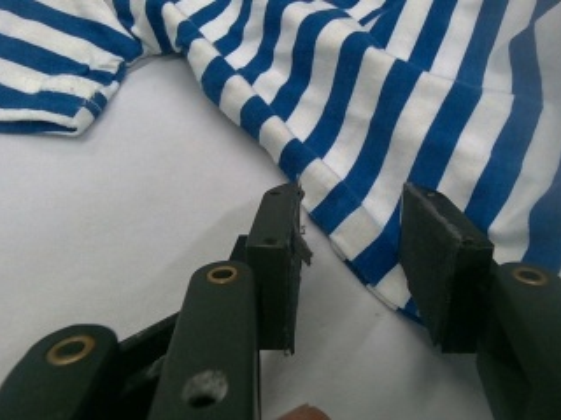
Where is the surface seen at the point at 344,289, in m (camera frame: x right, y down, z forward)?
(0.018, 0.022, 0.105)

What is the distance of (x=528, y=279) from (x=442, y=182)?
0.148ft

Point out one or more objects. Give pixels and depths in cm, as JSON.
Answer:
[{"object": "hem", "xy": [362, 224], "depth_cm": 9.7}]

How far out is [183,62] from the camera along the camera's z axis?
0.15 meters

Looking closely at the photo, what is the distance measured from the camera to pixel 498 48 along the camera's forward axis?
0.14m

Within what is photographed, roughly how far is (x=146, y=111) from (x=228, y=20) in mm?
57

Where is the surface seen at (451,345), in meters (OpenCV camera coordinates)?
(0.035, 0.027, 0.074)

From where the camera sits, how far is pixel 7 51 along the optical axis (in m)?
0.14

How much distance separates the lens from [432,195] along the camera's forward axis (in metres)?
0.09

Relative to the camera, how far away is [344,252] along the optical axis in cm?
9.8

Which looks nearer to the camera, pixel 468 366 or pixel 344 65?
pixel 468 366

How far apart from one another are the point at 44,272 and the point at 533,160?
0.14m

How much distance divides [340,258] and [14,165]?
103mm

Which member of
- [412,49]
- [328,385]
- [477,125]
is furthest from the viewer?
[412,49]

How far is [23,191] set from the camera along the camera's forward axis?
0.12 meters

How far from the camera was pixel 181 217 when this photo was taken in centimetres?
11.4

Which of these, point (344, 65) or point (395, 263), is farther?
point (344, 65)

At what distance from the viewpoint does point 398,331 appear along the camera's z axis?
9.9 cm
